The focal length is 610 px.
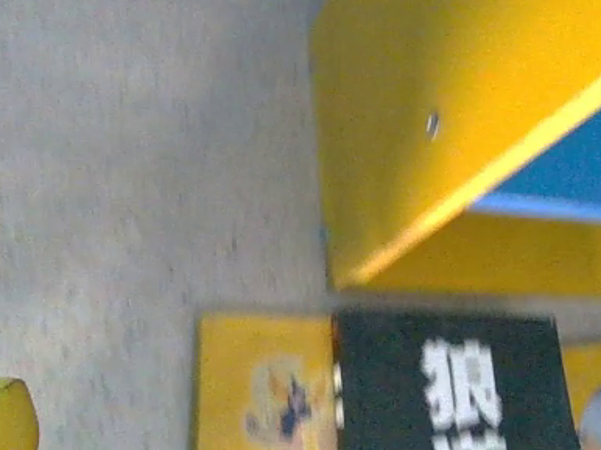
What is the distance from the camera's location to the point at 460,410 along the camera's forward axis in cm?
33.6

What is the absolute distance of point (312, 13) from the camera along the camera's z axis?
17.89 inches

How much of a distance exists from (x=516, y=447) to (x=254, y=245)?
0.616 feet

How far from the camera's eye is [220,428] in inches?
12.14

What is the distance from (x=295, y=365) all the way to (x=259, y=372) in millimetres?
20

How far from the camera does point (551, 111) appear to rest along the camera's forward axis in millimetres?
196

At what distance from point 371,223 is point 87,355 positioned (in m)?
0.160

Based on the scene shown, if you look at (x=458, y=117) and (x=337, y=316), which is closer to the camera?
(x=458, y=117)

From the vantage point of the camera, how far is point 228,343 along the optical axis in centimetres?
32.6

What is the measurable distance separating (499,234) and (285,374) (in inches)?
7.35

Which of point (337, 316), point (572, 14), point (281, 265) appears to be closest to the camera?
point (572, 14)

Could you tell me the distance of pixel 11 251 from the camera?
0.321 meters

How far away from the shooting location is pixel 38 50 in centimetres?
36.8

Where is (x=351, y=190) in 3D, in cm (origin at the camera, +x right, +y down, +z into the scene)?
(3.0, -2.0, 35.1)

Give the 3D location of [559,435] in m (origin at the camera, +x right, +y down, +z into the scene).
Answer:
(0.150, 0.122, 0.350)

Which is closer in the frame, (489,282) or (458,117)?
(458,117)

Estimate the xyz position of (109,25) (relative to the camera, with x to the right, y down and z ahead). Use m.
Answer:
(-0.124, -0.130, 0.391)

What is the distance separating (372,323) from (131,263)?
5.40 inches

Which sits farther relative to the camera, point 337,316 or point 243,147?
point 243,147

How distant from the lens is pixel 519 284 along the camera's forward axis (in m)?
0.410

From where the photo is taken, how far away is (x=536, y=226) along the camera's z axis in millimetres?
433

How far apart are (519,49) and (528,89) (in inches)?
0.67

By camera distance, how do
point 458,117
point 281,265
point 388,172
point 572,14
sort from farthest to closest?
point 281,265 > point 388,172 > point 458,117 > point 572,14
